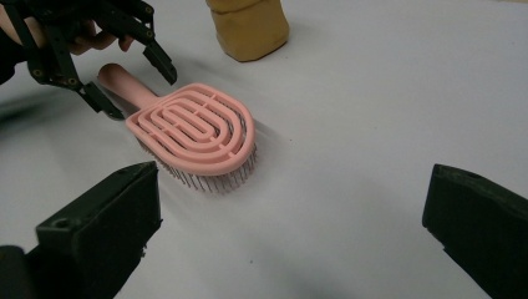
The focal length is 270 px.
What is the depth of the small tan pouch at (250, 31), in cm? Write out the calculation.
True span ≈ 8.0 cm
Edge pixels: (217, 31), (288, 31)
Span in the image = 288 − 217 = 71 px
Depth = focal length × true span / span in the image = 270 × 8.0 / 71 = 30.4 cm
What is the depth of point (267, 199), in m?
0.18
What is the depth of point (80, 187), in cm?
23.0
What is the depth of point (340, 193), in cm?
17.5
